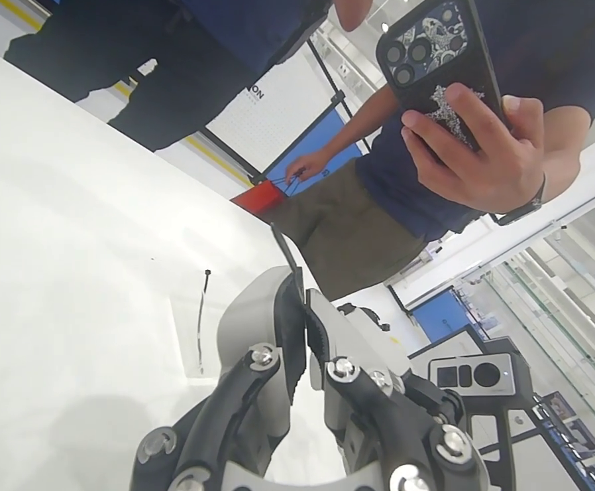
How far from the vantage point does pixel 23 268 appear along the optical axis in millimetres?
209

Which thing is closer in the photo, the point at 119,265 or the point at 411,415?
the point at 411,415

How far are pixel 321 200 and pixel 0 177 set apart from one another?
2.175 feet

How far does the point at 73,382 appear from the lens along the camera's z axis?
7.41 inches

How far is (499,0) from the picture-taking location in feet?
1.823

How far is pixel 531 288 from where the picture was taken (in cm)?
375.9

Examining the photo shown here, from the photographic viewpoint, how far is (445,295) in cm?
381.1

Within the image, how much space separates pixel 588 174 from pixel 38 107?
3679 millimetres

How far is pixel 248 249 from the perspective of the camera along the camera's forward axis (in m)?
0.518

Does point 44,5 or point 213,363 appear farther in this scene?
point 44,5

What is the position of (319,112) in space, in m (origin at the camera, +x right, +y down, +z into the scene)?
(0.169, -1.000, 2.455)

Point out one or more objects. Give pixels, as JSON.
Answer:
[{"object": "thin black plastic zip tie", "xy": [283, 247]}]

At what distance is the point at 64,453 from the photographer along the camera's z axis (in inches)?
6.26

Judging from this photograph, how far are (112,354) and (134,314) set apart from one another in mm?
45

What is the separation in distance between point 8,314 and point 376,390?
0.228m

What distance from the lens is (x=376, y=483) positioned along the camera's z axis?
2.23 inches

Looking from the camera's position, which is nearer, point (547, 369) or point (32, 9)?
point (32, 9)

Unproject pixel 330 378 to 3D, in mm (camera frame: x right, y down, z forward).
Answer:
(9, 37, 83)
